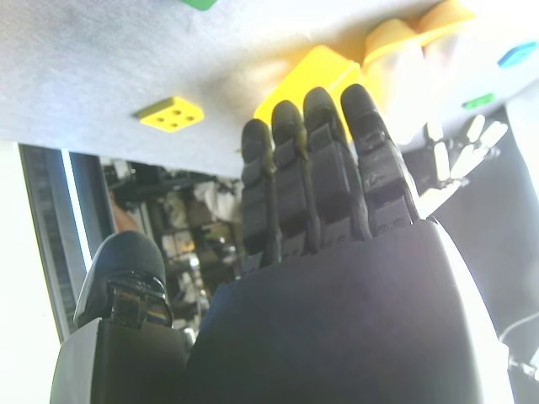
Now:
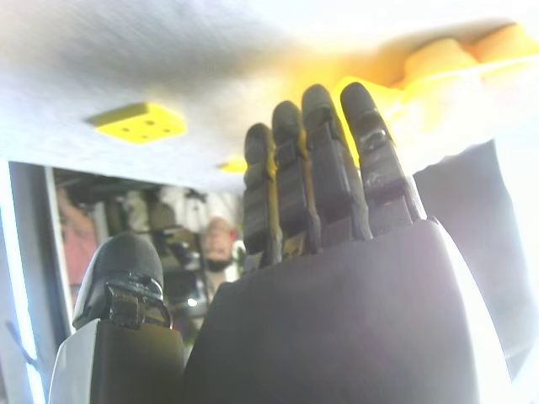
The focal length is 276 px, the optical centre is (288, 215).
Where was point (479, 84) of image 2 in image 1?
[423, 50]
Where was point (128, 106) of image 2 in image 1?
[161, 101]
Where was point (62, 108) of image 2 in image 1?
[117, 107]
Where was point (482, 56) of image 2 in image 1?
[423, 29]
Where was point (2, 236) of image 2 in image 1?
[74, 219]
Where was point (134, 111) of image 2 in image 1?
[165, 104]
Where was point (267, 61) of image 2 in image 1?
[254, 55]
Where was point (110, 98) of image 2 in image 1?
[149, 95]
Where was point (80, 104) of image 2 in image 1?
[129, 102]
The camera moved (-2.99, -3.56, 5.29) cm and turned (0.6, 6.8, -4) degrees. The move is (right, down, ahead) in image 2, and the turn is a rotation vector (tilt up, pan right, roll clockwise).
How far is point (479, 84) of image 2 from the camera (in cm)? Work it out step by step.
In image 1: (423, 50)
Lens distortion: small
Corrected for the turn = (423, 50) rotated by (-0.6, -6.8, 4) degrees = (394, 70)
Disparity in x = 394 - 479 = -85 px
Pixels from centre = 394 - 288 = 106 px
Depth = (focal length * move right - pixels from centre * move ahead) / disparity = (276 * (-2.99) - 106 * 5.29) / (-85) = (-825.24 - 560.74) / (-85) = -1385.98 / (-85) = 16.3 cm
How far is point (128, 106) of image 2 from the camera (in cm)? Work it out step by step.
In image 1: (161, 101)
Lens distortion: small
Corrected for the turn = (161, 101) rotated by (-0.6, -6.8, 4) degrees = (128, 87)
Disparity in y = 87 - 106 = -19 px
Pixels from centre = 87 - 215 = -128 px
Depth = (focal length * move down - pixels from centre * move ahead) / disparity = (276 * (-3.56) - (-128) * 5.29) / (-19) = (-982.56 - (-677.12)) / (-19) = -305.44 / (-19) = 16.1 cm
